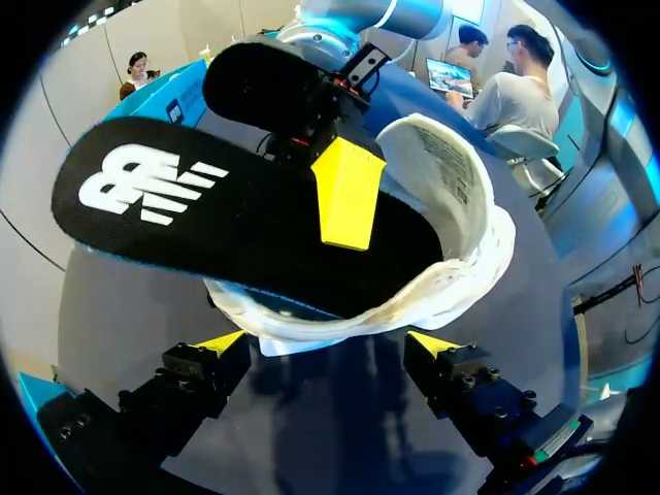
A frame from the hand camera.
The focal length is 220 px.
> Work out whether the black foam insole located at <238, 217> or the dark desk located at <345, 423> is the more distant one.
dark desk
